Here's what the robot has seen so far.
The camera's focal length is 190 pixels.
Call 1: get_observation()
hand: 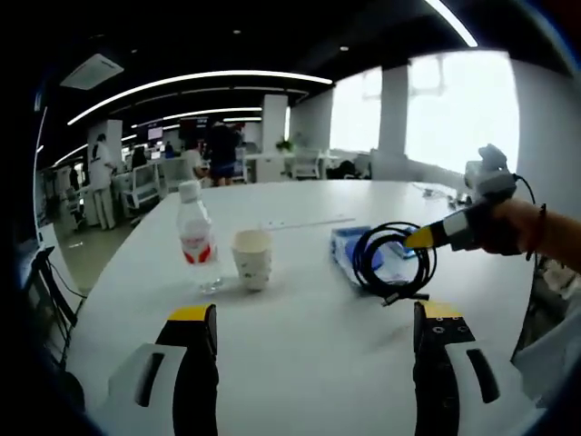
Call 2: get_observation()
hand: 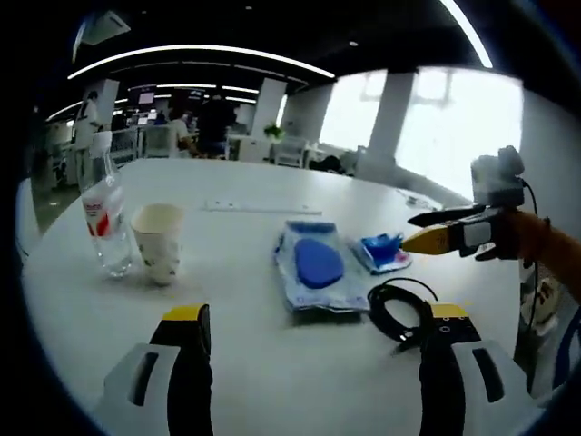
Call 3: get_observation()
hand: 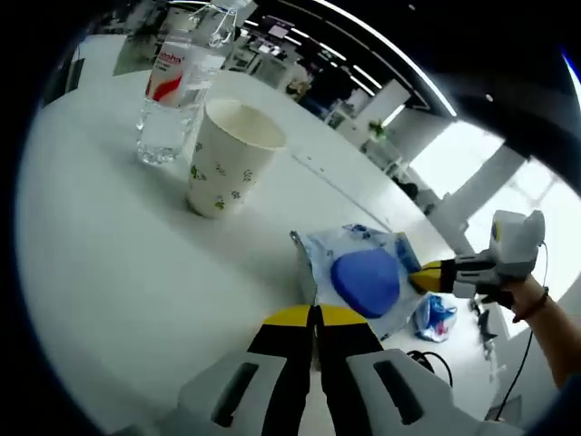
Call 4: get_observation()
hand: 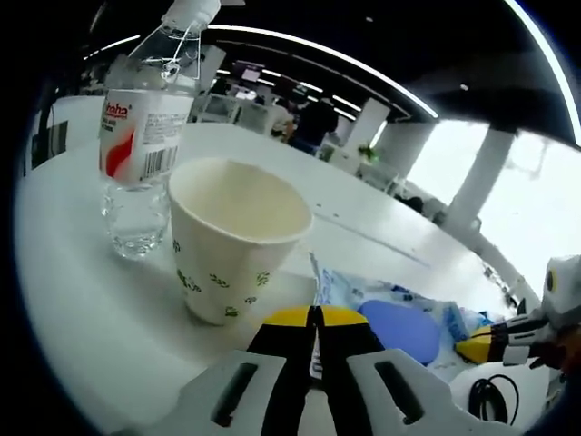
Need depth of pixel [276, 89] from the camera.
Pixel [276, 89] is at a depth of 251.9 centimeters.

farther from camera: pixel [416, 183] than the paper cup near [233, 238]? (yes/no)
yes

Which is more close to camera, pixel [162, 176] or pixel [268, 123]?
For pixel [162, 176] versus pixel [268, 123], closer to the camera is pixel [162, 176].

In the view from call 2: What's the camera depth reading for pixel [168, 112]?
The depth of pixel [168, 112] is 199.0 centimeters.

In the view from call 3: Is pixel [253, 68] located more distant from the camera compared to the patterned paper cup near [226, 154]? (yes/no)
yes

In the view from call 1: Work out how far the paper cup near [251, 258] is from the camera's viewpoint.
Along the camera's viewing axis, the paper cup near [251, 258] is 25.8 centimeters out.

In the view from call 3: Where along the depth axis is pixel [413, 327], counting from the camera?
The distance between the camera and pixel [413, 327] comes out to 22.7 centimeters.

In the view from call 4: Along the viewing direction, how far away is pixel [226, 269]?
The camera is separated from pixel [226, 269] by 6.5 centimeters.

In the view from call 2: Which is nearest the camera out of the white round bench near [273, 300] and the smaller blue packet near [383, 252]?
Measured from the camera, the closer of the white round bench near [273, 300] and the smaller blue packet near [383, 252] is the white round bench.

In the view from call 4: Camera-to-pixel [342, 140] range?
The range from the camera to pixel [342, 140] is 517.1 centimeters.

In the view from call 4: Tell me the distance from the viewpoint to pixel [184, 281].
As far as I can tell, pixel [184, 281] is 7.6 centimeters from the camera.

